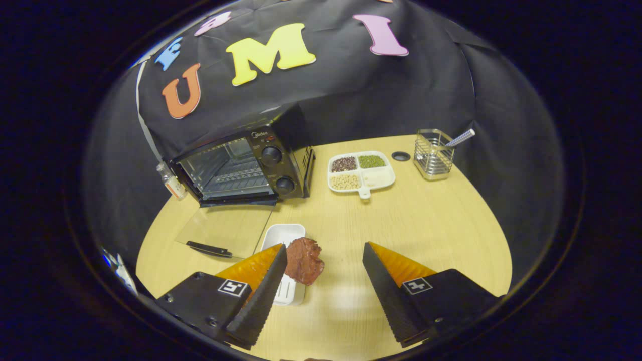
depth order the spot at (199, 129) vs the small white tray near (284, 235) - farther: spot at (199, 129)
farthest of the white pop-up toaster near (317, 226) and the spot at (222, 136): White pop-up toaster not visible
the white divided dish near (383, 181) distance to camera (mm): 337
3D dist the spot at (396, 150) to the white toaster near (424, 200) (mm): No white toaster in this image
